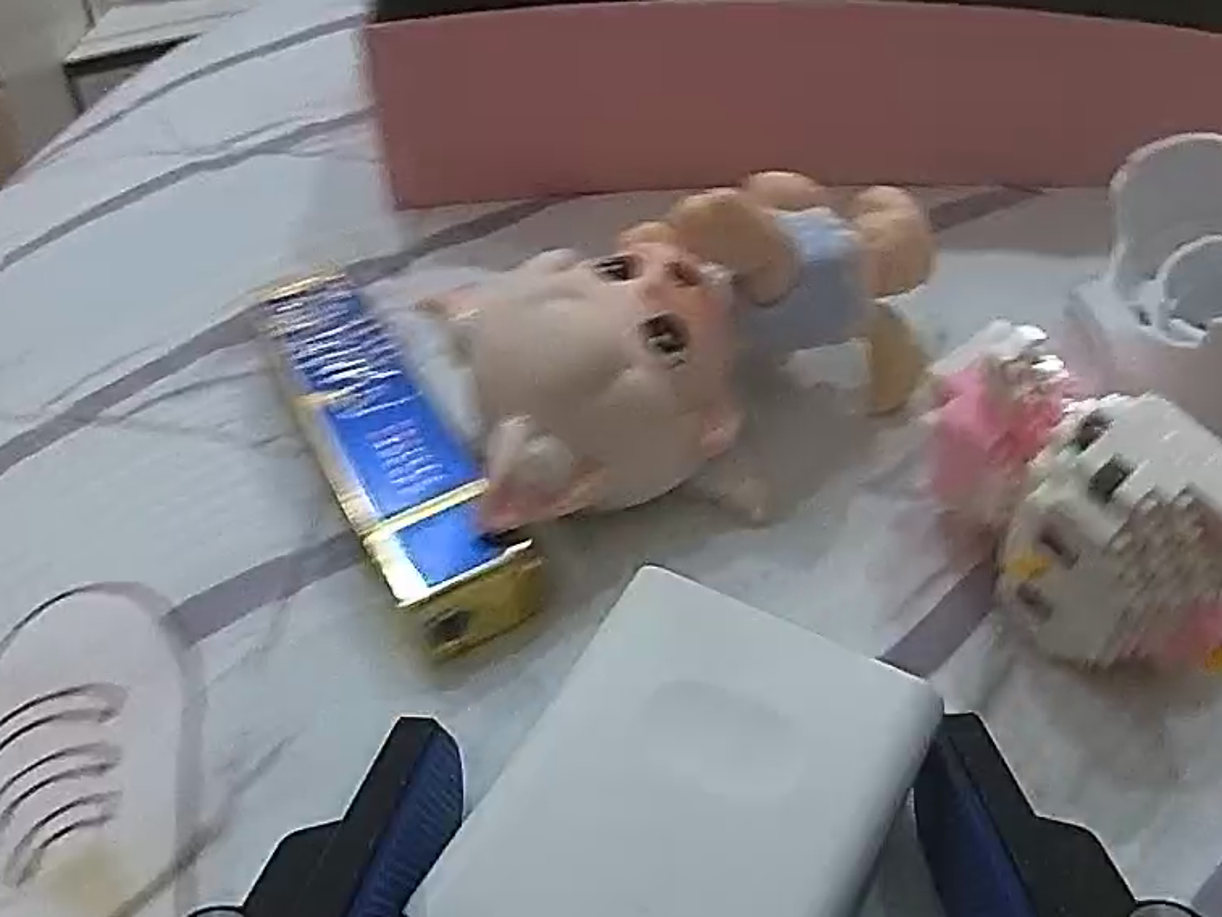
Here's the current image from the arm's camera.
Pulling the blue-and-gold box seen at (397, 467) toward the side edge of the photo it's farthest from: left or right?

right

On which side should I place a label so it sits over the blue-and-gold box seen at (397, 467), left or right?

left

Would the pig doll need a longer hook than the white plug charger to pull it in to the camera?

yes

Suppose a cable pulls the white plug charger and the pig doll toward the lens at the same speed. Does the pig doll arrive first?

no

